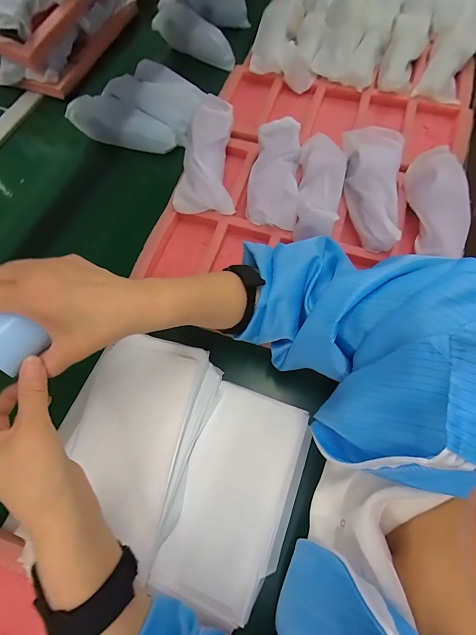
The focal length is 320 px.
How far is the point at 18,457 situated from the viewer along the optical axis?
0.759 feet

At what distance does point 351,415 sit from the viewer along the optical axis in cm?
27.5

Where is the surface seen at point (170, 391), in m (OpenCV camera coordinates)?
(-0.085, 0.093, 0.405)

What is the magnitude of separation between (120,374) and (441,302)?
34.2cm

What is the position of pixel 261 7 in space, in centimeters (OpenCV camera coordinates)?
(5.2, -67.5, 70.4)

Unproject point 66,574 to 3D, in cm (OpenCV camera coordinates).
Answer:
(-11.7, 17.6, 22.1)

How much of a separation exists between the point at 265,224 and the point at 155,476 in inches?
14.29

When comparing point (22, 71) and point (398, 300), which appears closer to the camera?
point (398, 300)

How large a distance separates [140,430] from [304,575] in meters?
0.222

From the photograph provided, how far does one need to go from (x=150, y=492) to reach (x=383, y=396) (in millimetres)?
274

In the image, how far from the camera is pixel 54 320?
248 mm

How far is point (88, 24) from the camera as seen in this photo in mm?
665

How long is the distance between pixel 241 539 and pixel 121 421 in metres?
0.193

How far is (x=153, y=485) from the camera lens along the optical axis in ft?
1.200

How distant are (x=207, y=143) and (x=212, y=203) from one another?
92mm

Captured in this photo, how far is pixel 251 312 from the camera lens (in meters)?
0.348

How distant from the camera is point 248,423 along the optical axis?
1.364 feet

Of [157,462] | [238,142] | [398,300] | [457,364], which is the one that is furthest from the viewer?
[238,142]

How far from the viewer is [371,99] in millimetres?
588

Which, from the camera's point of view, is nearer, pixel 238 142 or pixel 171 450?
pixel 171 450

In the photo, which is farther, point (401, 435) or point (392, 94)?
point (392, 94)

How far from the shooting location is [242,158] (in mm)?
557

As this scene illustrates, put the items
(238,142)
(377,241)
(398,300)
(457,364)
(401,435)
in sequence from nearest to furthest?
(457,364), (401,435), (398,300), (377,241), (238,142)
